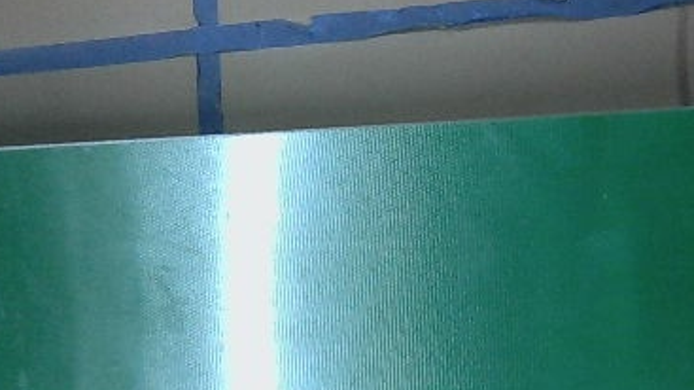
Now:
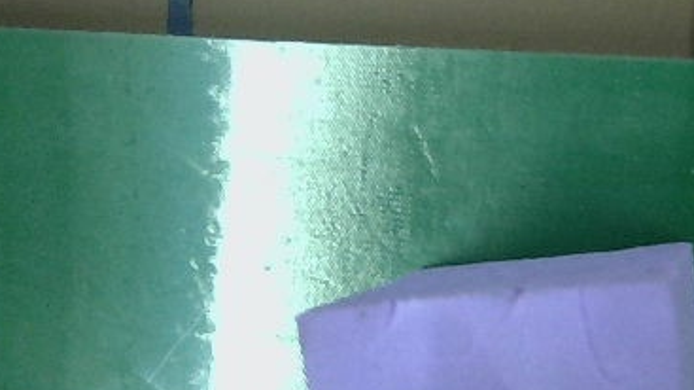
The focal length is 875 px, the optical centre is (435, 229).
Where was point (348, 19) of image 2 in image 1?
[366, 98]
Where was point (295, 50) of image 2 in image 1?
[342, 137]
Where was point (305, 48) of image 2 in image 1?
[350, 134]
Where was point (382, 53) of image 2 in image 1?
[421, 132]
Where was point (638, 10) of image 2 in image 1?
[628, 62]
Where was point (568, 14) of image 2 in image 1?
[566, 72]
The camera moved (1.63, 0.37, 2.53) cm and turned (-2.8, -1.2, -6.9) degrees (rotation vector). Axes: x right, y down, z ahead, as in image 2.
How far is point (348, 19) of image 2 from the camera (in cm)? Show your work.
Same point in image 1: (366, 98)
Lens distortion: small
With the camera's turn undone = (366, 98) rotated by (2.8, 1.2, 6.9) degrees = (403, 48)
Disparity in x = 403 - 348 = 55 px
Pixels from centre = 403 - 435 = -32 px
Depth = (focal length × move right - pixels from centre × move ahead) / disparity = (875 × 1.63 - (-32) × 2.53) / 55 = (1426.25 - (-80.96)) / 55 = 1507.21 / 55 = 27.4 cm
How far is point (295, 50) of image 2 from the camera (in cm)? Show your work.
Same point in image 1: (342, 137)
Lens distortion: small
With the camera's turn undone = (342, 137) rotated by (2.8, 1.2, 6.9) degrees = (374, 84)
Disparity in x = 374 - 295 = 79 px
Pixels from centre = 374 - 435 = -61 px
Depth = (focal length × move right - pixels from centre × move ahead) / disparity = (875 × 1.63 - (-61) × 2.53) / 79 = (1426.25 - (-154.33)) / 79 = 1580.58 / 79 = 20.0 cm
